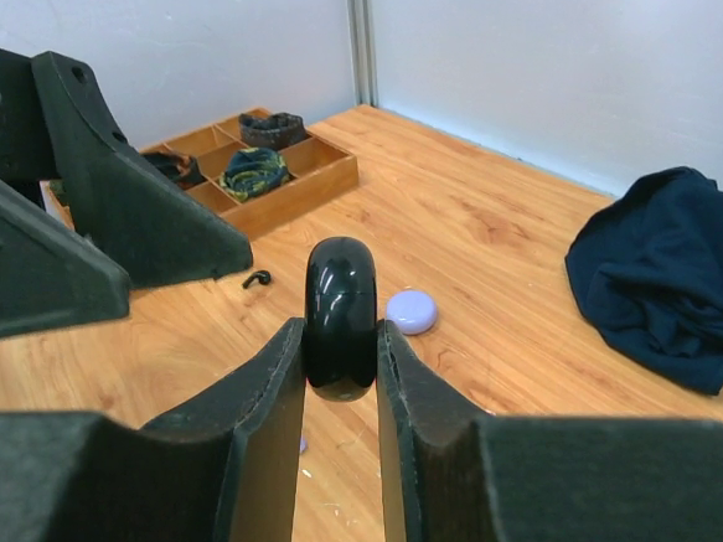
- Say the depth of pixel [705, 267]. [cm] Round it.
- Pixel [705, 267] sits about 40cm away.
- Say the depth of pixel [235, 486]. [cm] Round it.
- Pixel [235, 486] sits about 6cm away.
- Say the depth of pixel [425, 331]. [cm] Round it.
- Pixel [425, 331] sits about 46cm away.
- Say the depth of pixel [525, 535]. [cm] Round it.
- Pixel [525, 535] sits about 3cm away.
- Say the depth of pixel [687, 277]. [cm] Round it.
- Pixel [687, 277] sits about 39cm away.
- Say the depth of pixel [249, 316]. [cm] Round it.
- Pixel [249, 316] sits about 50cm away.
